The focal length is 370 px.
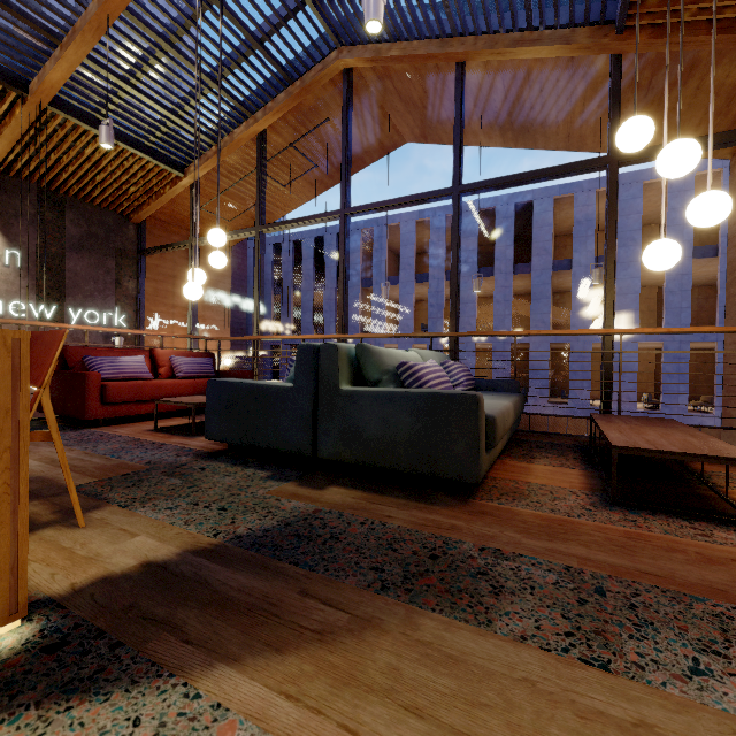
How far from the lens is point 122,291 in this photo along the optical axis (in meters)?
8.95

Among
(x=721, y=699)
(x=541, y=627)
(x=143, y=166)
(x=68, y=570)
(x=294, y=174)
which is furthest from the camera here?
(x=294, y=174)

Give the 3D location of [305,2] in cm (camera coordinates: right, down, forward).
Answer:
(-95, -555, 559)

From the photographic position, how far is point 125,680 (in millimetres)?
839

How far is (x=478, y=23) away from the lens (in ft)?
16.8

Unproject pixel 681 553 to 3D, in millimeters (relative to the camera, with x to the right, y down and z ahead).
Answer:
(1253, 743, 1472)

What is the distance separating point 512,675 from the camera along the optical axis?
0.87 m

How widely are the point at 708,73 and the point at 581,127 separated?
6.46ft

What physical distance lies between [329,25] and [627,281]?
1878 cm

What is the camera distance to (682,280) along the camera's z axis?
695 inches

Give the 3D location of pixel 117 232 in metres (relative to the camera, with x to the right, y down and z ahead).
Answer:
(-6.00, -3.24, 8.82)

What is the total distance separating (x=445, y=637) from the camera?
991 mm

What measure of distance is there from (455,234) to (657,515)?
4637 mm

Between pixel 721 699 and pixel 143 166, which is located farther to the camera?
pixel 143 166

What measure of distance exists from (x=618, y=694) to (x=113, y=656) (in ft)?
3.92

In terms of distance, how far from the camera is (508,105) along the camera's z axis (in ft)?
21.8

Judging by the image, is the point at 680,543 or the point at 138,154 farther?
the point at 138,154

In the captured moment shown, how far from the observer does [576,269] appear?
774 inches

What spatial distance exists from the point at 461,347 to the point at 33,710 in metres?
22.7

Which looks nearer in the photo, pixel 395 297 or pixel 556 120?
pixel 556 120

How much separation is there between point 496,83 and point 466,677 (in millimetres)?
7912

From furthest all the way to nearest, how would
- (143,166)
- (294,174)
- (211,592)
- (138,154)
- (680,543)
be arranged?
(294,174), (143,166), (138,154), (680,543), (211,592)

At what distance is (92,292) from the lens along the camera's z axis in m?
8.37
